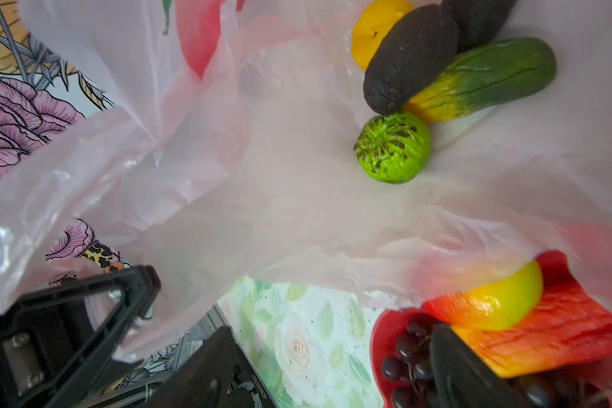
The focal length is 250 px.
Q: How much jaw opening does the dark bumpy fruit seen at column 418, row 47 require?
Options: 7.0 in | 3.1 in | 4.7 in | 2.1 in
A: 2.1 in
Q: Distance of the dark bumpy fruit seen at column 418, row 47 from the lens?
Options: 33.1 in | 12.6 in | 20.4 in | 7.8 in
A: 7.8 in
